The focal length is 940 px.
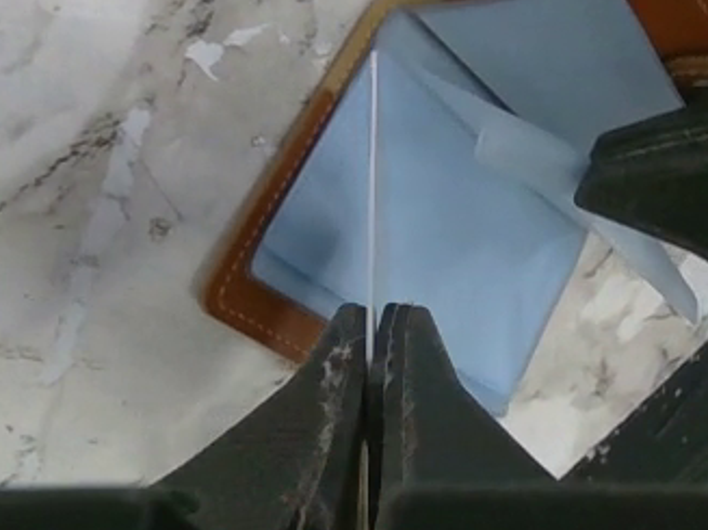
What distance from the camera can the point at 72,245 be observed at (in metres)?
0.195

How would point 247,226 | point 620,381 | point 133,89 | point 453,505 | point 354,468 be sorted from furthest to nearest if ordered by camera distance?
1. point 620,381
2. point 247,226
3. point 133,89
4. point 354,468
5. point 453,505

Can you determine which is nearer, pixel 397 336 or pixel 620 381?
pixel 397 336

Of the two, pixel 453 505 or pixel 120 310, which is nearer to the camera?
pixel 453 505

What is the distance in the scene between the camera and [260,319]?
0.223 meters

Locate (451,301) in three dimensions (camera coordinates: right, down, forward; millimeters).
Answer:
(24, 9, 230)

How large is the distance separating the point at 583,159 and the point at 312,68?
0.065m

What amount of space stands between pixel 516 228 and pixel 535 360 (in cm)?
6.9

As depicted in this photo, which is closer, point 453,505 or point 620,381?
point 453,505

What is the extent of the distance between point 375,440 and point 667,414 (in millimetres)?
264

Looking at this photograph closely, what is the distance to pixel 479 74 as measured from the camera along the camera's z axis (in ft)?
0.692

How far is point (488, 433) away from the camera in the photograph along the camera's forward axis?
0.304ft

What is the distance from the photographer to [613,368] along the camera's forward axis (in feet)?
1.011

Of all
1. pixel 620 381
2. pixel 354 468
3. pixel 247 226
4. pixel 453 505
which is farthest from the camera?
pixel 620 381

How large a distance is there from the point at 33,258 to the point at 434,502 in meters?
0.171

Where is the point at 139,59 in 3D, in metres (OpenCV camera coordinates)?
(-0.043, -0.042, 0.193)

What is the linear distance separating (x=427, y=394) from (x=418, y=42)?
0.441 feet

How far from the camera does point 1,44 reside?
17.8 cm

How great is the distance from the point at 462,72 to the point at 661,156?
0.173ft

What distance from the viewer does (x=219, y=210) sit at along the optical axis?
0.212 meters

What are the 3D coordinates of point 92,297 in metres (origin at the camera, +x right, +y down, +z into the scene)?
(-0.054, 0.006, 0.201)

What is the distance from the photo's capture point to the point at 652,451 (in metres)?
0.334

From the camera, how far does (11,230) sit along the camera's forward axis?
18.8cm
